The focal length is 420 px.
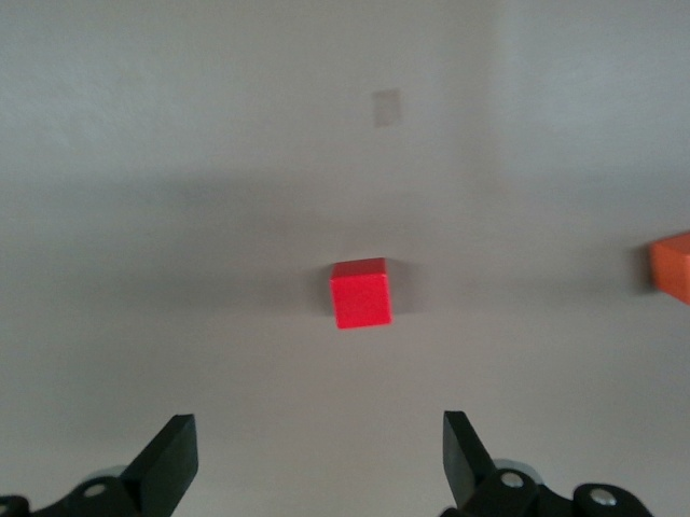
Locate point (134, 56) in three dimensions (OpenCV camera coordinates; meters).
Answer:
(-0.184, -0.178, 0.355)

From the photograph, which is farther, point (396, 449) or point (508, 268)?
point (396, 449)

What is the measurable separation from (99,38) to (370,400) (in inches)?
16.54

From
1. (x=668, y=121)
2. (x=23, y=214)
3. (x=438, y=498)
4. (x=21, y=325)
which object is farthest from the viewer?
(x=438, y=498)

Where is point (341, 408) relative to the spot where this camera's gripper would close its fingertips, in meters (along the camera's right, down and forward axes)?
(0.003, 0.093, 0.282)

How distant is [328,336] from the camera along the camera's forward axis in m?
0.423

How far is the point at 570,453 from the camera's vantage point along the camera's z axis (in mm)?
452

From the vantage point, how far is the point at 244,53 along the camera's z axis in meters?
0.352

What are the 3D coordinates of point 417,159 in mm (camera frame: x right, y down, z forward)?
(62, -92, 371)

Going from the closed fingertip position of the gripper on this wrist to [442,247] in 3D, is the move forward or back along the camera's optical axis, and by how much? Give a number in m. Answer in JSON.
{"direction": "forward", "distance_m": 0.229}

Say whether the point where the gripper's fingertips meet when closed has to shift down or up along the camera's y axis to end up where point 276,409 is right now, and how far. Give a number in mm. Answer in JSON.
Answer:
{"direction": "down", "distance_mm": 96}

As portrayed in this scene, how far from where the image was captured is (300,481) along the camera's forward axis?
0.475 m

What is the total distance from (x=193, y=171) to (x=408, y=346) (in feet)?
0.873

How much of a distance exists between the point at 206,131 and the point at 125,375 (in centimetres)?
27.2

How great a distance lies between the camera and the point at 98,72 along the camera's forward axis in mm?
360

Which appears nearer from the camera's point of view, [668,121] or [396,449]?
[668,121]

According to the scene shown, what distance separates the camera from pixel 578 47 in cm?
34.2

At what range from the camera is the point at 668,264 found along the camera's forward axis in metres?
0.367

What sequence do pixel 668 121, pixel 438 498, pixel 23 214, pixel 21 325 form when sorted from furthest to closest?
pixel 438 498 → pixel 21 325 → pixel 23 214 → pixel 668 121

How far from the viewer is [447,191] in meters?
0.378

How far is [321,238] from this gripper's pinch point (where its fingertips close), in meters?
0.246

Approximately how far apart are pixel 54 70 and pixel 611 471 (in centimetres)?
68.2

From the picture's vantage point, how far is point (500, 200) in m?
0.379

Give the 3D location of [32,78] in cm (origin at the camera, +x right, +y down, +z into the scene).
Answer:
(-27.6, -16.2, 36.3)

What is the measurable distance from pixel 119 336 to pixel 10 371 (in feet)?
0.440

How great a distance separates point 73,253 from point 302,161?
24.5 centimetres

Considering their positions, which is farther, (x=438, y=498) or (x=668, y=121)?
(x=438, y=498)
